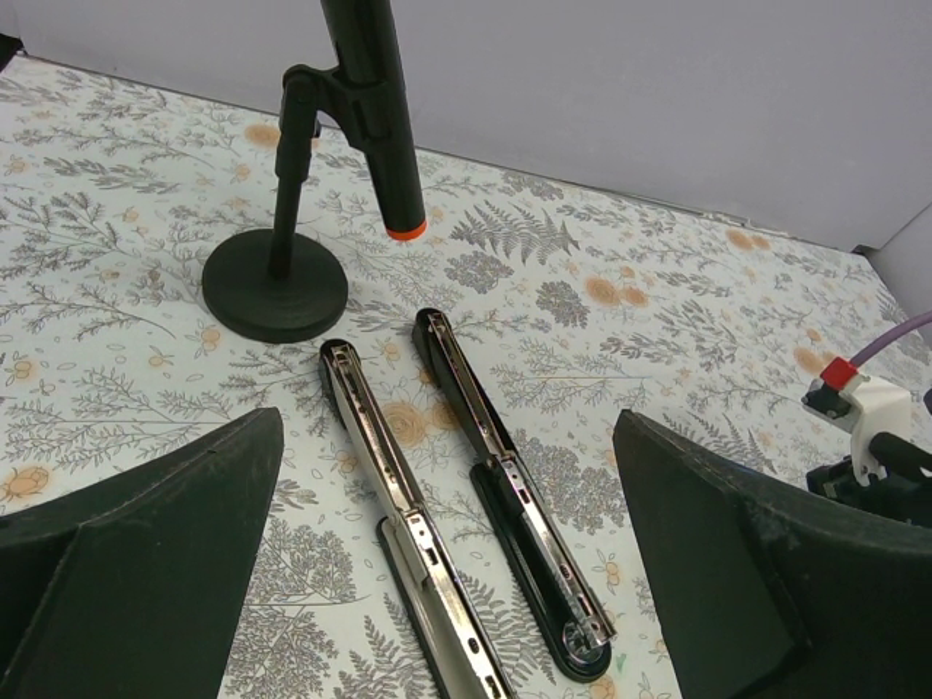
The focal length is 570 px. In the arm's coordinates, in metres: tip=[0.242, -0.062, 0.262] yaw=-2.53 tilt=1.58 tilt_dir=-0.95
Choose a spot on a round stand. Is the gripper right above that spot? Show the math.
Round stand: pixel (267, 309)
Where the gripper would land: (313, 644)
Gap right in the picture ~ -0.076 m
Gap up in the picture ~ 0.224 m
Picture right, in the arm's axes = (cos(yaw), sin(yaw)) = (cos(-2.53), sin(-2.53)) = (-0.819, -0.574)
Picture up, in the arm's axes = (-sin(yaw), cos(yaw)) = (0.574, -0.819)
Move = gap right * picture right + gap up * picture up = -0.076 * (-0.819, -0.574) + 0.224 * (0.574, -0.819) = (0.191, -0.140) m
Target = tip + move = (0.242, -0.062) + (0.191, -0.140) = (0.433, -0.202) m
Length of the move = sqrt(0.191**2 + (-0.140)**2) = 0.237 m
Lined up (within 0.02 m)? 0.237 >= 0.02, so no
